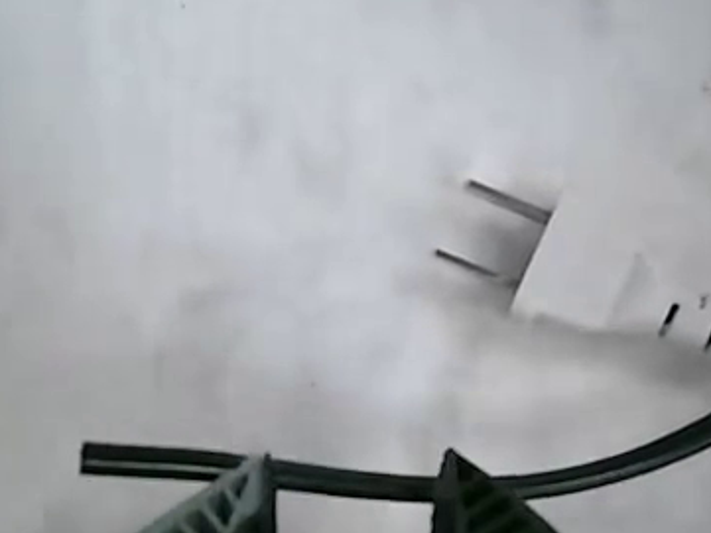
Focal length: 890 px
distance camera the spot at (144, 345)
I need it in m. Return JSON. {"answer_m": 0.146}
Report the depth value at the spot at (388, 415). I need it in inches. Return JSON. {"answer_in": 5.6}
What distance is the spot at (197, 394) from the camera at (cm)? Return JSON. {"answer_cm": 14.5}
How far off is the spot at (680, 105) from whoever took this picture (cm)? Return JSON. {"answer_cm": 14.1}
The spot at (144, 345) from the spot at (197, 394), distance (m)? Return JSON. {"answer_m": 0.012}
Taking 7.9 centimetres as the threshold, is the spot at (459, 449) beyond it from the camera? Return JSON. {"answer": true}
